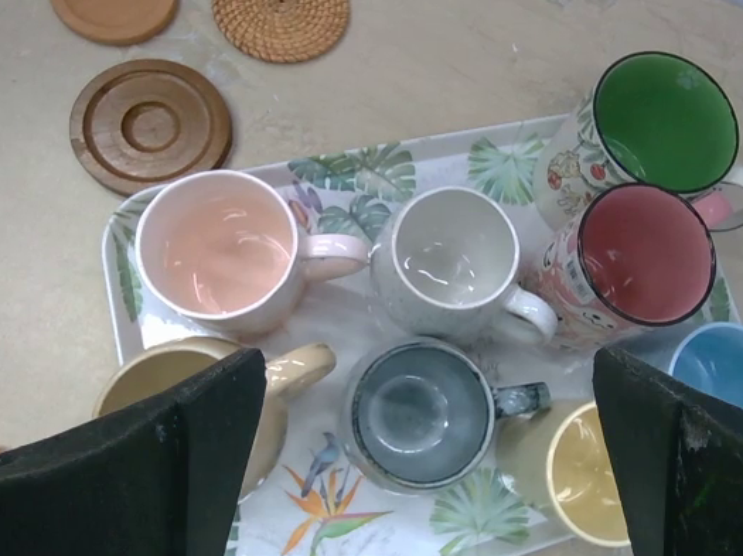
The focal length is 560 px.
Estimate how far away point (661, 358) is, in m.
0.35
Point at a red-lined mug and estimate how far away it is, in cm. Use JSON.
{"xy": [629, 269], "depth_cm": 38.9}
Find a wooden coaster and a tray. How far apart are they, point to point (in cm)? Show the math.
Wooden coaster: at (279, 2), depth ≈ 44.6 cm
Tray: at (330, 553), depth ≈ 36.6 cm
Offset across the image ≈ 41.3 cm
Depth offset = 44.6 − 36.6 = 8.0 cm
Straight-line distance = √(offset across the image² + depth offset²) = √(41.3² + 8.0²) = 42.1 cm
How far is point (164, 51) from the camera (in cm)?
42.7
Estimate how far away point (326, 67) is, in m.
0.45
